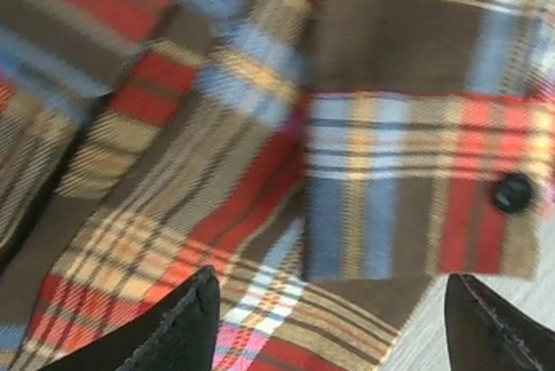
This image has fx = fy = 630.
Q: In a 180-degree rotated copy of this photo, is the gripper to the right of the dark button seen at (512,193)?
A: yes
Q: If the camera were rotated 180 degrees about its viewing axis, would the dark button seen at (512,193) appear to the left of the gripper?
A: yes
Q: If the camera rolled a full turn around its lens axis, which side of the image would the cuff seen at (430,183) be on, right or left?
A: right
